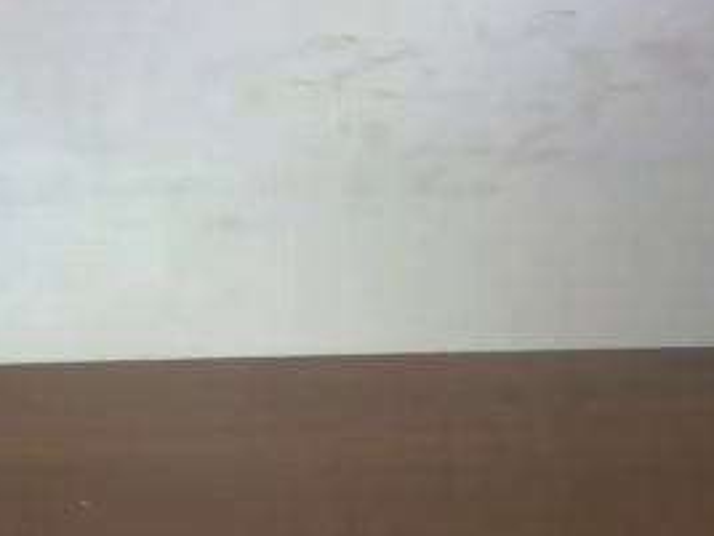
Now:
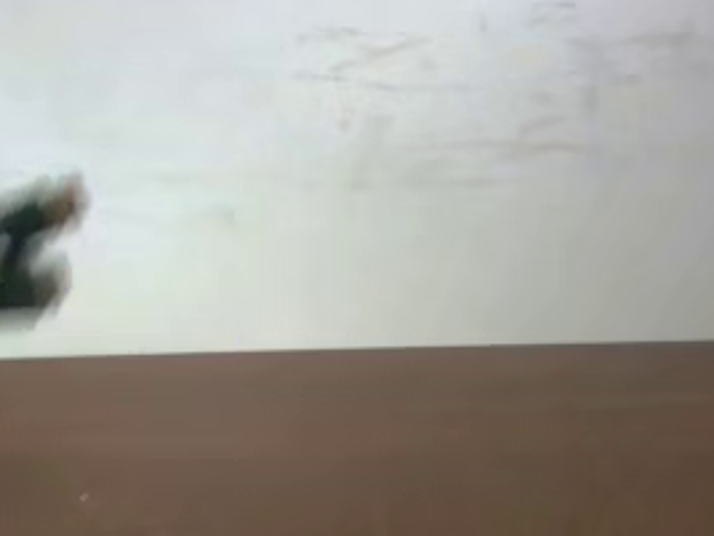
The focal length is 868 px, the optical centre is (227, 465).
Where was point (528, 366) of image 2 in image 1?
[527, 372]
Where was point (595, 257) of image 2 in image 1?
[594, 263]
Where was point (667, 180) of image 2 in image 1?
[665, 187]
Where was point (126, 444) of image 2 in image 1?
[126, 448]
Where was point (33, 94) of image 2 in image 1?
[34, 100]
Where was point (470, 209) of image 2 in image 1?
[469, 215]
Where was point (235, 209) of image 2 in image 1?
[235, 215]
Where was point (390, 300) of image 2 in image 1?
[389, 305]
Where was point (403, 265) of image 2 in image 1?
[403, 271]
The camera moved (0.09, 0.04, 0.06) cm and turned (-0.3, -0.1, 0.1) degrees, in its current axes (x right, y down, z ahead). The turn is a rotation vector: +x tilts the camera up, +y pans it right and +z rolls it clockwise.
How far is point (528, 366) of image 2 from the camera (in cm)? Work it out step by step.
Same point in image 1: (527, 372)
Lens distortion: small
Without the rotation = (527, 372) rotated by (0.3, 0.1, -0.1) degrees = (529, 367)
Shift in x = 529 − 528 = 1 px, too small to triangulate
Depth by eye ≈ 57.5 cm
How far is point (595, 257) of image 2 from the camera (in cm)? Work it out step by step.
Same point in image 1: (594, 263)
Lens distortion: small
Without the rotation = (594, 263) rotated by (0.3, 0.1, -0.1) degrees = (596, 257)
Shift in x = 596 − 595 = 1 px, too small to triangulate
Depth by eye ≈ 56.9 cm
